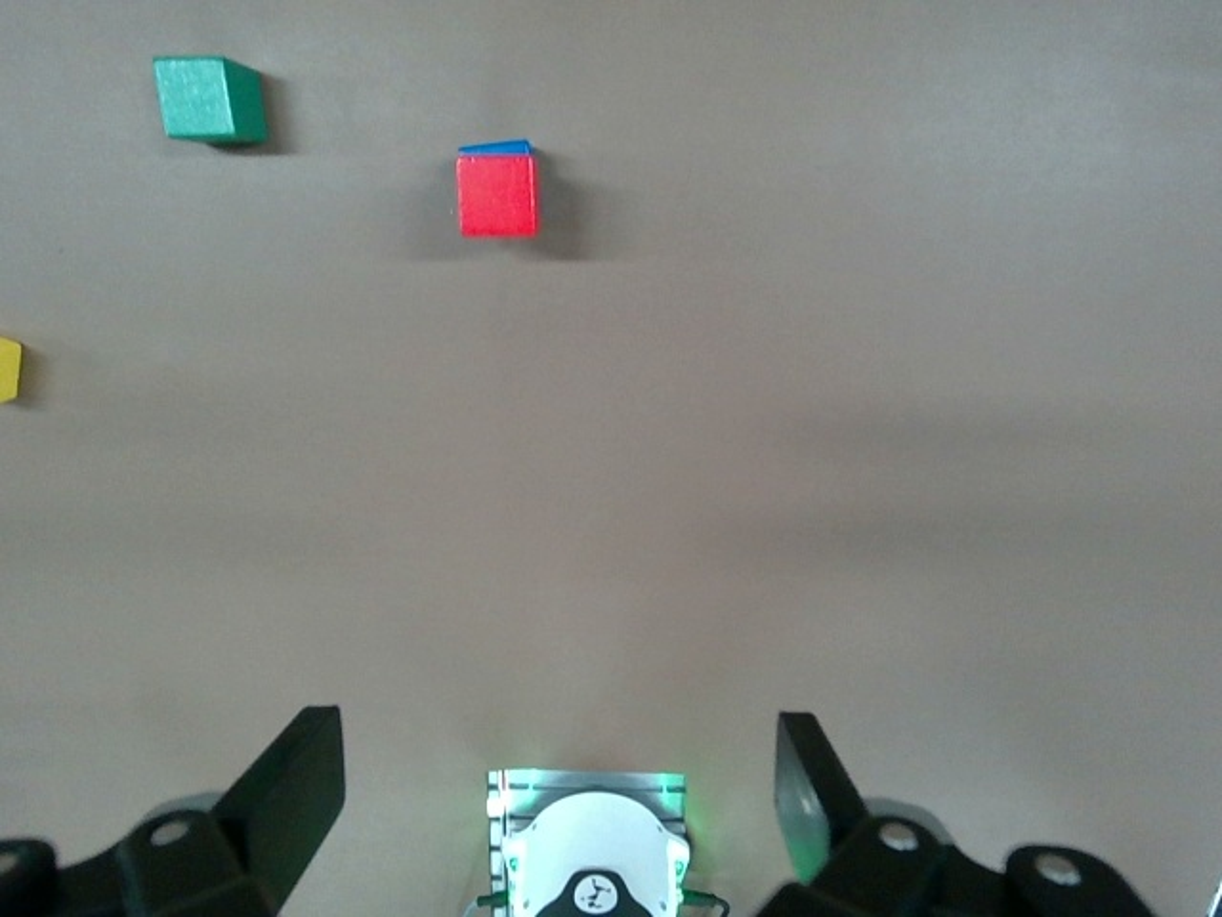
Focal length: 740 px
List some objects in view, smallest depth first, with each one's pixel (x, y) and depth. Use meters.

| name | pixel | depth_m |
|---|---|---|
| red cube | [497, 193] | 0.492 |
| green cube | [205, 100] | 0.494 |
| blue block | [503, 148] | 0.501 |
| yellow cube | [10, 350] | 0.579 |

